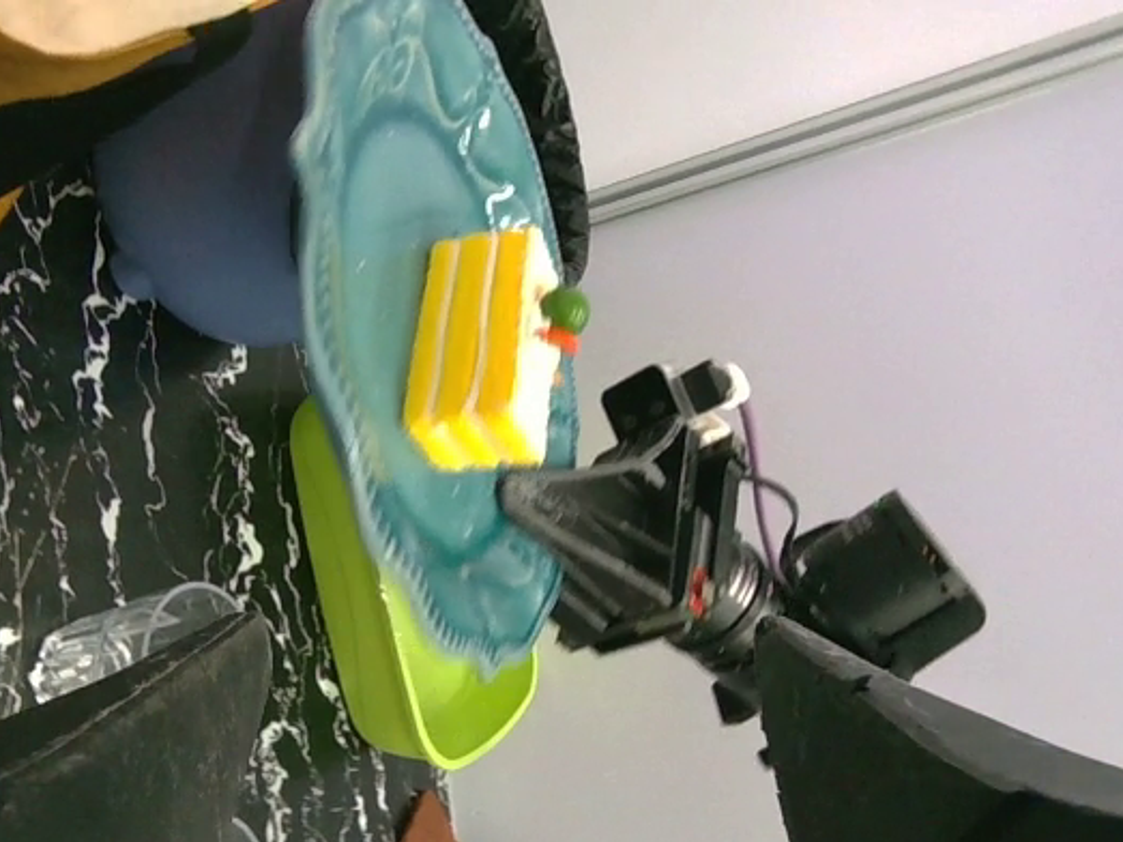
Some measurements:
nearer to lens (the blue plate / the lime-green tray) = blue plate
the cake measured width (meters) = 0.043
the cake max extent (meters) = 0.072
